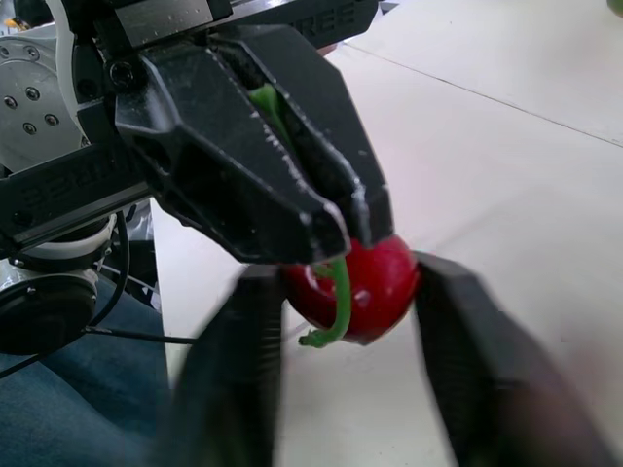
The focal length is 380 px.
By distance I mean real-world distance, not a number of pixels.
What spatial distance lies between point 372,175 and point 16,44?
0.517ft

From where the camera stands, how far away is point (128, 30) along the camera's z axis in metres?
0.077

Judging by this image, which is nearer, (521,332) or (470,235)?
(521,332)

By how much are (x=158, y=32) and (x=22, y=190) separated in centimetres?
5.6

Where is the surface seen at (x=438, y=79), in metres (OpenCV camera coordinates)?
(0.123, -0.152, 0.371)

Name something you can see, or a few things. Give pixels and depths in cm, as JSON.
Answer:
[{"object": "green stem", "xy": [341, 286], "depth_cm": 7.5}, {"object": "red cherry", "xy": [380, 282], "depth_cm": 7.6}]

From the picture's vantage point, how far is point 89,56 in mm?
88

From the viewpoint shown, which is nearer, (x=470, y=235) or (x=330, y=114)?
(x=330, y=114)

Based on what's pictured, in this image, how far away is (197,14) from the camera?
3.28 inches

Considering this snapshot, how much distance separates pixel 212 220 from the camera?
76 mm

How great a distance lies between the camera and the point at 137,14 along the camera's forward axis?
0.079m

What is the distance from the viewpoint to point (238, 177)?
0.200ft

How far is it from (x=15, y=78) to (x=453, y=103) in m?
0.307

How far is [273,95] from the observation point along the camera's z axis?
0.062 m

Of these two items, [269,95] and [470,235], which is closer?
[269,95]

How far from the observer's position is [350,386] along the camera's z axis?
0.178 meters

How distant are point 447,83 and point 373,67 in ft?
0.377

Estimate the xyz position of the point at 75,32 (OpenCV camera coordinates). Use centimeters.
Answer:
(-5.3, -4.5, 8.4)
